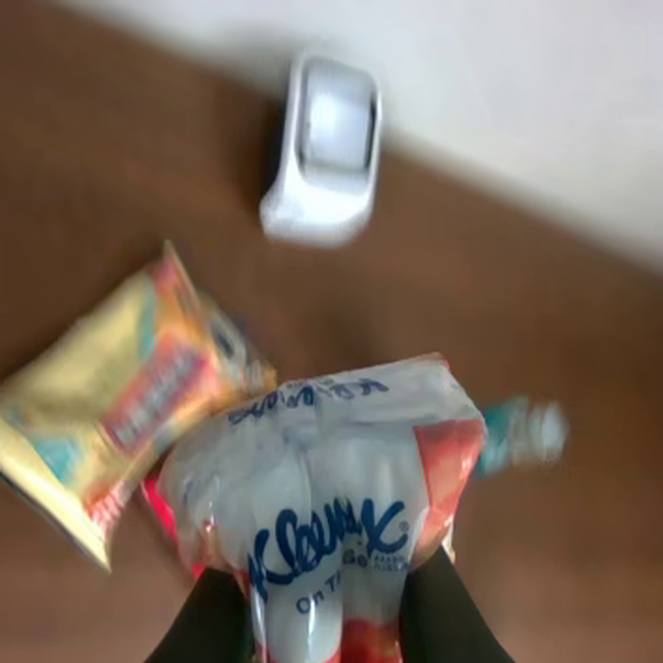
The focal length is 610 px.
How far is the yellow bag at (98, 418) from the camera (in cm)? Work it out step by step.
Physical size ≈ 18.3 cm
Edges: (20, 489), (218, 311)
Size in the image = √((218 - 20)² + (489 - 311)²) = 266 px
Depth = focal length × physical size / size in the image = 610 × 18.3 / 266 = 42.0 cm
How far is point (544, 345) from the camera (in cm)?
71.7
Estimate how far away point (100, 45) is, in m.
0.496
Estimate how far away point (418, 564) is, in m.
0.079
